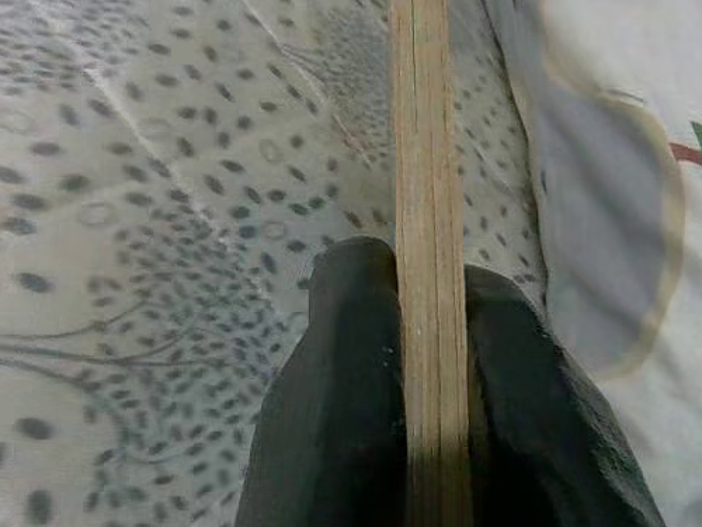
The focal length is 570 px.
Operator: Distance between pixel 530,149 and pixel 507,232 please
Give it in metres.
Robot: Approximately 0.067 metres.
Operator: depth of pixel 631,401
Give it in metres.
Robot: Approximately 0.244 metres.
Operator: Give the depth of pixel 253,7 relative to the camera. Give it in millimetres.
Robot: Approximately 283 millimetres.
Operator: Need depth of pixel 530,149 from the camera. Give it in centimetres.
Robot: Approximately 35.7 centimetres.
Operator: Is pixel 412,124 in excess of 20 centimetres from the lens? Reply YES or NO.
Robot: NO.
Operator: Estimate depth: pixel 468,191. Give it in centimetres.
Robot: Approximately 32.6 centimetres.
